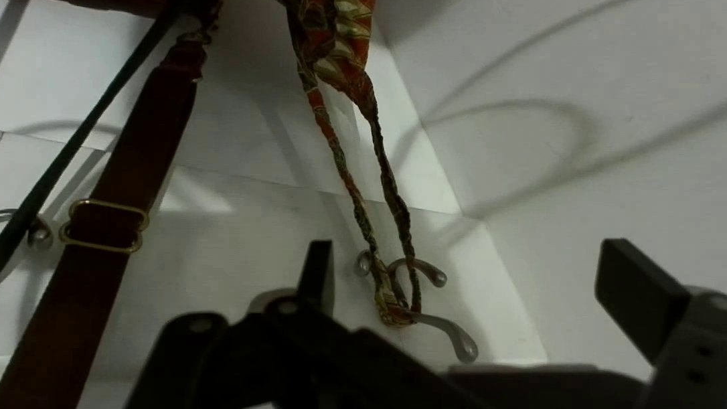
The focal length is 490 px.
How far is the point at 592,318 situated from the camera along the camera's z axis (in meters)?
0.331

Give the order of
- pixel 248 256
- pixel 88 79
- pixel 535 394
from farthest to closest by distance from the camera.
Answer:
pixel 88 79 → pixel 248 256 → pixel 535 394

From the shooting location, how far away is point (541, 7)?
409 mm

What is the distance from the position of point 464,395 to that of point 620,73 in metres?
0.328

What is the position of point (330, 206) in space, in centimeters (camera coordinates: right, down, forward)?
(-2.4, 0.1, 36.0)

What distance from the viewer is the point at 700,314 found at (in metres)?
0.111

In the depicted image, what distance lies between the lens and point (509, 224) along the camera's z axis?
405mm

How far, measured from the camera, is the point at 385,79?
1.863ft

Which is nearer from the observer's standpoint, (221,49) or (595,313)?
(595,313)

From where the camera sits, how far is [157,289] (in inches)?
10.16

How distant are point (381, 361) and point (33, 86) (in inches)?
12.88

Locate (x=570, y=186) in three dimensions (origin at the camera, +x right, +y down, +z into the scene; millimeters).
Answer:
(154, -13, 363)

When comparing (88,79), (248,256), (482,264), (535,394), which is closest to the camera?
(535,394)

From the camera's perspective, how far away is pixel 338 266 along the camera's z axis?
0.323 meters

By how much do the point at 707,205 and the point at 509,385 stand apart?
0.849 feet

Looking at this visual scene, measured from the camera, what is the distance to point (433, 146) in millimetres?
509

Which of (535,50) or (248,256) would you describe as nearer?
(248,256)

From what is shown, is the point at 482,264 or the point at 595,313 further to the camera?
the point at 482,264

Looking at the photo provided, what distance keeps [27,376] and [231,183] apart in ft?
0.592

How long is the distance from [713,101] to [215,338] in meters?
0.310

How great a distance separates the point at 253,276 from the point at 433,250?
0.147 m

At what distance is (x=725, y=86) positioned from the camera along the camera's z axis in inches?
11.00

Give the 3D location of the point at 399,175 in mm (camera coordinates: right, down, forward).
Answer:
(33, -27, 445)
